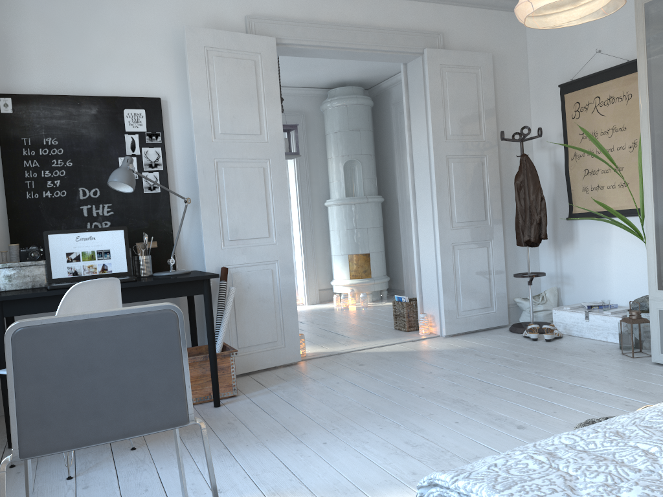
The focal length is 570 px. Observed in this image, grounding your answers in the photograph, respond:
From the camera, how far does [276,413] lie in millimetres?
3078

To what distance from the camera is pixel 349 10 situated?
4.40 meters

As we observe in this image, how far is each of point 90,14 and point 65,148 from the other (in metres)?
0.88

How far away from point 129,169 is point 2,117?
86cm

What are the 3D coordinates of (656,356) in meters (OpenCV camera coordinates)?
(1.95, 0.58, 3.44)

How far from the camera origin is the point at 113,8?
3695mm

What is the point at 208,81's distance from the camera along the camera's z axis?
12.5ft

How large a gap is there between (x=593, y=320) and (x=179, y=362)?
3557 mm

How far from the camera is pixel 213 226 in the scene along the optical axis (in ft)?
12.5

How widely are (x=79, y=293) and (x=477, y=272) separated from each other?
10.9ft

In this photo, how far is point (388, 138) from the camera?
7.59 meters

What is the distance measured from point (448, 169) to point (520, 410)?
2.39m

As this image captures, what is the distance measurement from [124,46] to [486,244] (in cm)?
316

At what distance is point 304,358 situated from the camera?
169 inches

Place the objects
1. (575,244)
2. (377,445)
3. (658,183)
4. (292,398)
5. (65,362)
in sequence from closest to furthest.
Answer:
(65,362) < (377,445) < (292,398) < (575,244) < (658,183)

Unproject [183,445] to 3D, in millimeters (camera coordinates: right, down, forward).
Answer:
(-695, 877, 2697)

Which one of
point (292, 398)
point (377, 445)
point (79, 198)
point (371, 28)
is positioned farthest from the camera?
point (371, 28)

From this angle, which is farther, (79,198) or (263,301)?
(263,301)

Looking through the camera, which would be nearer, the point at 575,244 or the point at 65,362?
the point at 65,362

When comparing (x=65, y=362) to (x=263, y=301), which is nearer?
(x=65, y=362)

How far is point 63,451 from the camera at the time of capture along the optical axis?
151cm

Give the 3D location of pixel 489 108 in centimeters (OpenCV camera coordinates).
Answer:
(133, -128, 486)

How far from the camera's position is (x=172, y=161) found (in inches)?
152
